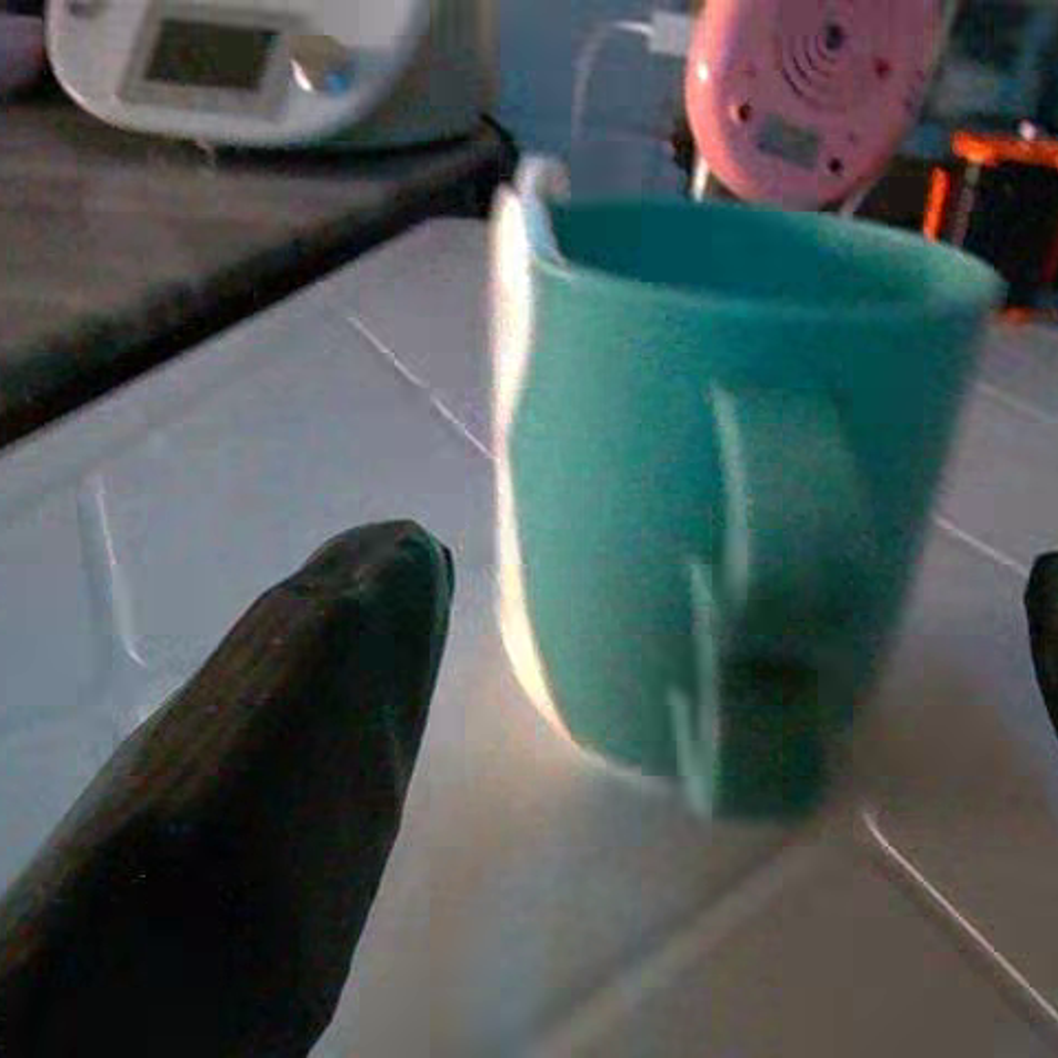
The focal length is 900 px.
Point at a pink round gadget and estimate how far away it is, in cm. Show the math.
Pixel: (805, 89)
Endpoints: (686, 103), (920, 103)
Size in pixels = 920 - 686 = 234 px
True size: about 13.0 cm
Distance = focal length * true size / size in pixels = 900 * 13.0 / 234 = 50.0 cm
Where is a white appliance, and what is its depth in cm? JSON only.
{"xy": [212, 71], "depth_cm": 61.6}
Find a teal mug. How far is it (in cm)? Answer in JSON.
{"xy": [732, 380], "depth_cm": 10.5}
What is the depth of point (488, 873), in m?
0.14
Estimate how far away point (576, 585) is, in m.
0.13
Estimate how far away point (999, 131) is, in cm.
50.2
